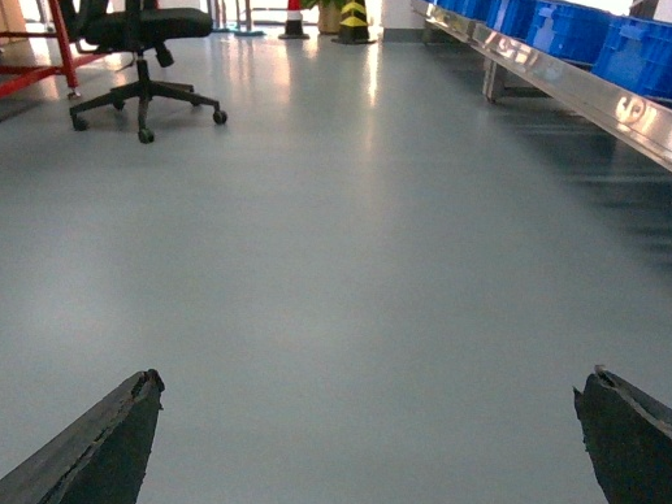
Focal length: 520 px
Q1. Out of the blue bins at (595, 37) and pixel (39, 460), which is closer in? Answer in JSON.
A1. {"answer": "pixel (39, 460)"}

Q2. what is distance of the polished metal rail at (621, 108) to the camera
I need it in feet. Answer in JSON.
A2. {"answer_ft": 4.2}

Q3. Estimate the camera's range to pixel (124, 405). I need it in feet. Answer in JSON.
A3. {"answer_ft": 0.3}

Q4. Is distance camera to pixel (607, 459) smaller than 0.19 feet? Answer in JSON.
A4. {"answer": false}

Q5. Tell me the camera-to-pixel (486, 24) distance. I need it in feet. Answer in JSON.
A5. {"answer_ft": 7.8}

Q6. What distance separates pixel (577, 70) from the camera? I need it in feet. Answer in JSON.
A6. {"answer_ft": 4.9}

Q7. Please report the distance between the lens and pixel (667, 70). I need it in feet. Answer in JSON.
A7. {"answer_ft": 4.1}

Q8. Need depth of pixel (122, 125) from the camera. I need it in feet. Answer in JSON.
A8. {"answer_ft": 7.5}

